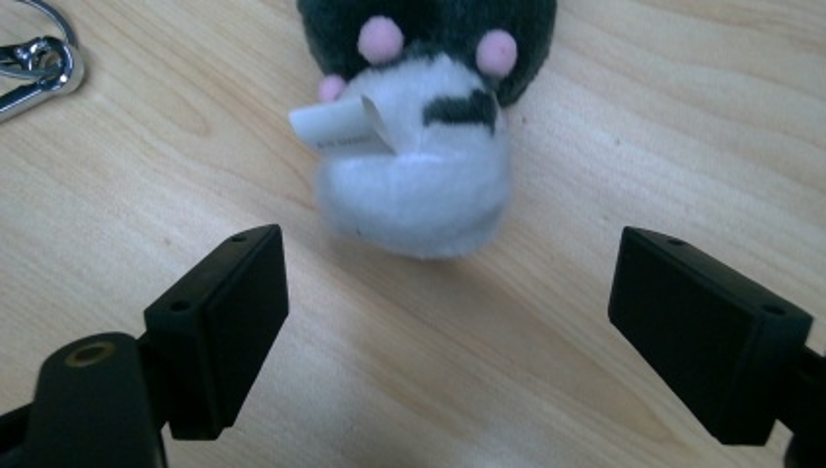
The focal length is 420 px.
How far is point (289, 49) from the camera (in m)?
0.147
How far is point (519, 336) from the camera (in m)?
0.145
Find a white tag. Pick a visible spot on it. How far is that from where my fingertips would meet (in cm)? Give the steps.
Where the fingertips would meet: pixel (445, 266), depth ≈ 11.2 cm
White tag: pixel (339, 127), depth ≈ 8.3 cm
Forward = object depth − fingertip depth = 8.3 − 11.2 = -2.9 cm
Right of the fingertips ≈ -2.3 cm
Down from the fingertips ≈ -2.9 cm
Straight-line distance = √(forward² + right² + down²) = √((-2.9)² + (-2.3)² + (-2.9)²) = 4.7 cm
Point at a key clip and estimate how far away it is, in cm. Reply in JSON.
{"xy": [41, 61], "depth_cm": 14.0}
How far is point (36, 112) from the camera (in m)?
0.148
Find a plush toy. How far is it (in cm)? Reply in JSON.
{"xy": [443, 57], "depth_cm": 9.9}
